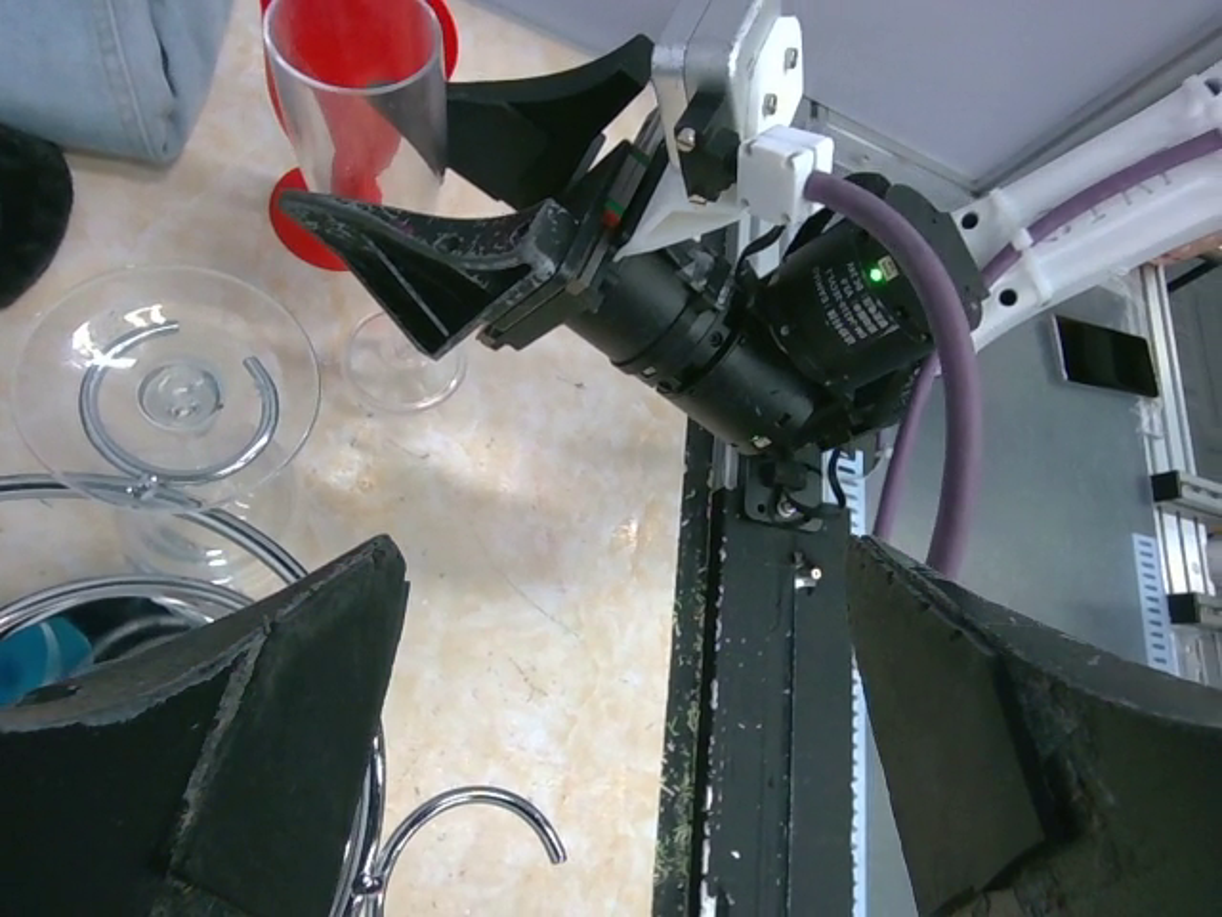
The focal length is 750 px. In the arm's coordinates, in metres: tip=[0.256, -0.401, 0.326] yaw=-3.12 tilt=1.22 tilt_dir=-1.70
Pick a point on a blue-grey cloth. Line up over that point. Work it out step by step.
Blue-grey cloth: pixel (107, 77)
Where the gripper would land: (422, 654)
Gap right in the picture ≈ -0.195 m
Gap up in the picture ≈ 0.286 m
Picture right, in the arm's axes = (cos(yaw), sin(yaw)) = (cos(-3.12), sin(-3.12)) = (-1.000, -0.022)
Picture up, in the arm's axes = (-sin(yaw), cos(yaw)) = (0.022, -1.000)
Move = gap right × picture right + gap up × picture up = -0.195 × (-1.000, -0.022) + 0.286 × (0.022, -1.000) = (0.201, -0.282) m
New position = tip + move = (0.256, -0.401) + (0.201, -0.282) = (0.457, -0.683) m
Length of the move = √(0.201² + (-0.282)²) = 0.346 m
Lined up already (within 0.02 m)? 0.346 ≥ 0.02, so no
